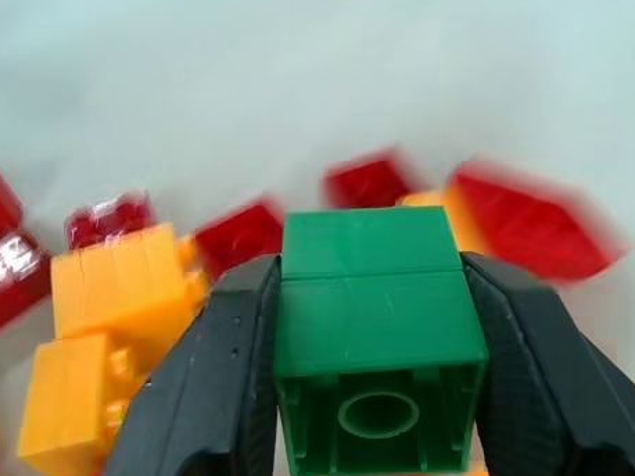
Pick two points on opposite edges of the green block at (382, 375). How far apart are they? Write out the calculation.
True size ≈ 4.5 cm
Edges: (376, 209), (386, 475)
Apparent size = √((386 − 376)² + (475 − 209)²) = 266 px
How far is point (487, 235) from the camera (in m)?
0.165
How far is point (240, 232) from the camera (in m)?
0.179
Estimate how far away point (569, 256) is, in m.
0.166
